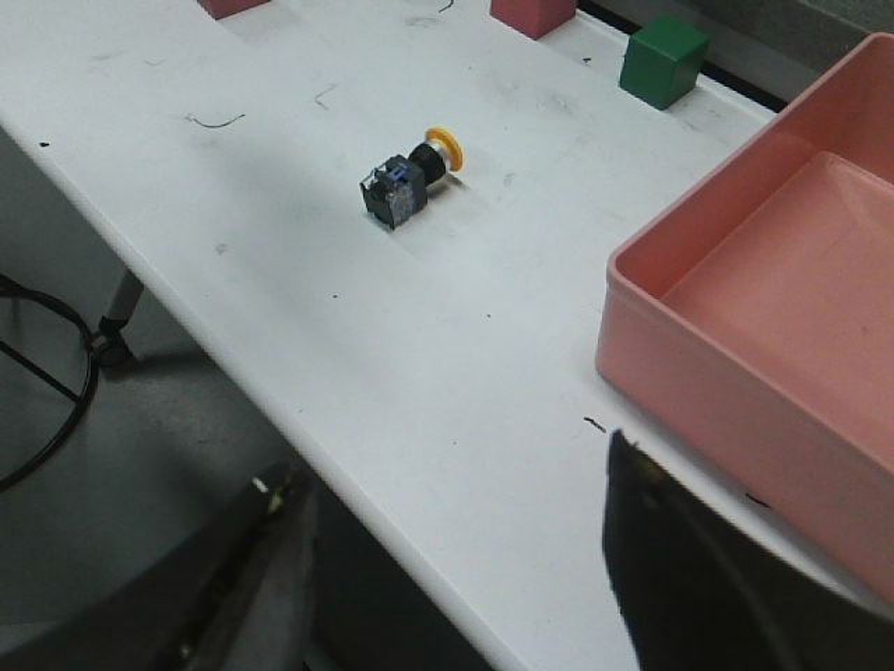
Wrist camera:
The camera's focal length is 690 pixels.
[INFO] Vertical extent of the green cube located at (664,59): 0.052 m
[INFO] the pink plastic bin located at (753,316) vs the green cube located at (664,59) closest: The pink plastic bin
